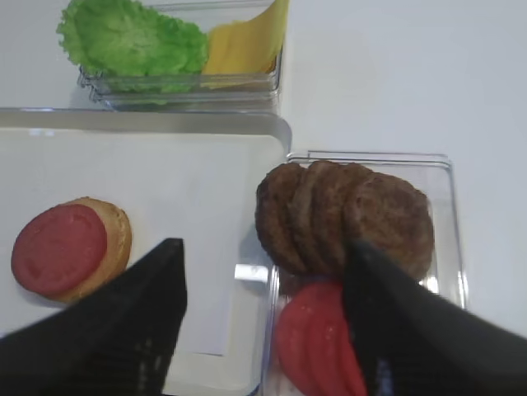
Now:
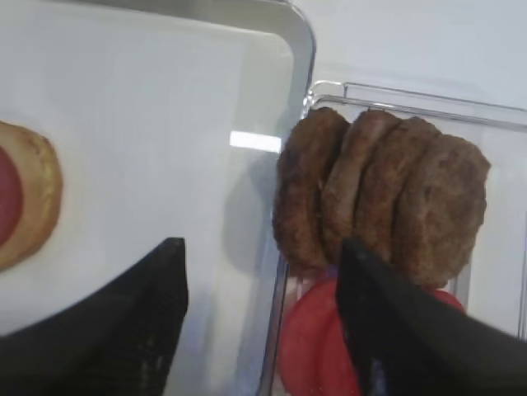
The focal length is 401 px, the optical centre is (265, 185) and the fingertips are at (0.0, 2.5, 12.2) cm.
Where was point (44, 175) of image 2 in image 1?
[121, 229]
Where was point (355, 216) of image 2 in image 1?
[312, 221]
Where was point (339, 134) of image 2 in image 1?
[300, 175]
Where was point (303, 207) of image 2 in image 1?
[274, 215]
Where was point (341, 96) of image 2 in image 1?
[305, 158]
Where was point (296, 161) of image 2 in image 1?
[266, 187]
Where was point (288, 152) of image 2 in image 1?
[263, 183]
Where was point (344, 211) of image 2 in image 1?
[304, 219]
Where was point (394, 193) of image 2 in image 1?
[337, 205]
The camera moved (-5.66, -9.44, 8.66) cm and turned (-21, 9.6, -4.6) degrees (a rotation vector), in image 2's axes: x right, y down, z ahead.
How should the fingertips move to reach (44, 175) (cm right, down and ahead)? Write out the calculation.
Match in image 1: (121, 229)
Lens distortion: small
Without the rotation = (121, 229) rotated by (21, -9.6, 4.6) degrees = (35, 60)
Parallax in y = 60 - 175 = -115 px
Pixels from centre = 60 - 185 = -125 px
Depth = (focal length * move down - pixels from centre * move ahead) / parallax = (401 * (-9.44) - (-125) * 8.66) / (-115) = (-3785.44 - (-1082.5)) / (-115) = -2702.94 / (-115) = 23.5 cm
Right of the camera = (x - centre x) * depth / focal length = (44 - 265) * 23.5 / 401 = -13.0 cm
Down from the camera = (y - centre y) * depth / focal length = (175 - 185) * 23.5 / 401 = -0.6 cm
Offset = (right, down, depth) - fingertips = (-13.0, -0.6, 23.5) - (0.0, 2.5, 12.2) = (-13.0, -3.1, 11.3) cm
Would the fingertips close on that exact spot? no
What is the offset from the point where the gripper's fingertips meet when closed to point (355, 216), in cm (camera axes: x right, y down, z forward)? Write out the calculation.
Match in image 1: (312, 221)
Lens distortion: small
Without the rotation = (312, 221) rotated by (21, -9.6, 4.6) degrees = (247, 72)
Parallax in y = 72 - 216 = -144 px
Pixels from centre = 72 - 185 = -113 px
Depth = (focal length * move down - pixels from centre * move ahead) / parallax = (401 * (-9.44) - (-113) * 8.66) / (-144) = (-3785.44 - (-978.58)) / (-144) = -2806.86 / (-144) = 19.5 cm
Right of the camera = (x - centre x) * depth / focal length = (355 - 265) * 19.5 / 401 = 4.4 cm
Down from the camera = (y - centre y) * depth / focal length = (216 - 185) * 19.5 / 401 = 1.5 cm
Offset = (right, down, depth) - fingertips = (4.4, 1.5, 19.5) - (0.0, 2.5, 12.2) = (4.4, -1.0, 7.3) cm
Would the fingertips close on that exact spot? no
